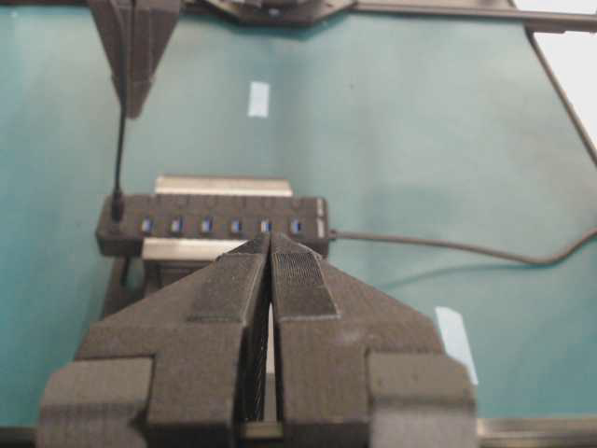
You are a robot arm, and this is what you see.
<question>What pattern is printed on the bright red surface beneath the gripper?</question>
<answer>The surface is plain teal, not red.</answer>
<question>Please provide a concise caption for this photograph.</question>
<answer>Gripper positioned before a black multi-port USB hub</answer>
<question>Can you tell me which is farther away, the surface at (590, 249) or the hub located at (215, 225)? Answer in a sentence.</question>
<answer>Depth comparison of the surface at (590, 249) and the hub located at (215, 225): the farther is the surface at (590, 249).</answer>
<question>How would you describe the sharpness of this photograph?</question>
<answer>Somewhat soft and slightly blurry.</answer>
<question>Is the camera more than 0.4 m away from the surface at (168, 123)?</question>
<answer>Yes</answer>
